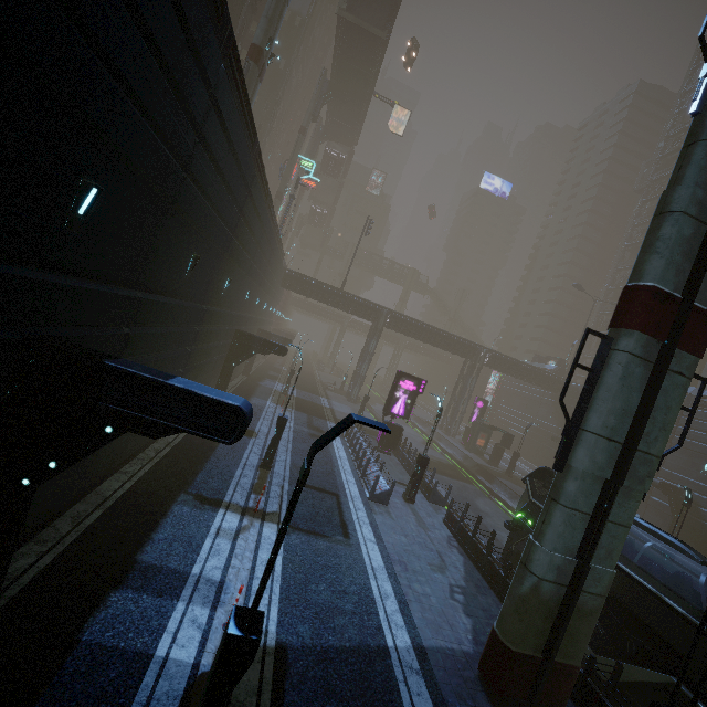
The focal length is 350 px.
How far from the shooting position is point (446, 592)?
11656 millimetres

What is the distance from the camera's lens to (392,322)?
4241cm

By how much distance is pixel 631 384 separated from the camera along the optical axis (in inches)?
321

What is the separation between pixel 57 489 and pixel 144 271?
5714 mm

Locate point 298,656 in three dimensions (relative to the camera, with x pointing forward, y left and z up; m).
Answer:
(7.46, 1.15, -6.40)

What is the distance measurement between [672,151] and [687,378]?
248ft

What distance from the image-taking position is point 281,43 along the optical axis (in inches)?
1861

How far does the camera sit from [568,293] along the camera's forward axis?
78.9m

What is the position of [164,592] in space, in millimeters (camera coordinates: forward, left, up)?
(7797, 4179, -5275)

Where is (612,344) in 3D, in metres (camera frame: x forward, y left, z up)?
(8.38, -6.14, 0.22)

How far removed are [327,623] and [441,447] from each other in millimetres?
32398

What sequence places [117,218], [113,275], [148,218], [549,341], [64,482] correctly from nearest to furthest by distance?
[117,218] → [113,275] → [148,218] → [64,482] → [549,341]

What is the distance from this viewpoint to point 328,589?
9781 millimetres

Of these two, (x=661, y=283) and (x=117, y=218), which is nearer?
(x=117, y=218)

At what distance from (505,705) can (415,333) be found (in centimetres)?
3687

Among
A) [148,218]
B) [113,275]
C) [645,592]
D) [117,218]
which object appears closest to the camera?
[117,218]

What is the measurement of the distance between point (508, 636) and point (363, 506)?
8.09 meters

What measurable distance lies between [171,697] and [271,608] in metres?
2.78

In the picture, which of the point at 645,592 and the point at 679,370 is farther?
the point at 645,592

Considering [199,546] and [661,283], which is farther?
[199,546]

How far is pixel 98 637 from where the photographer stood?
6395 millimetres

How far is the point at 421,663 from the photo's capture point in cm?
846

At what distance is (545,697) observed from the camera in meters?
8.43
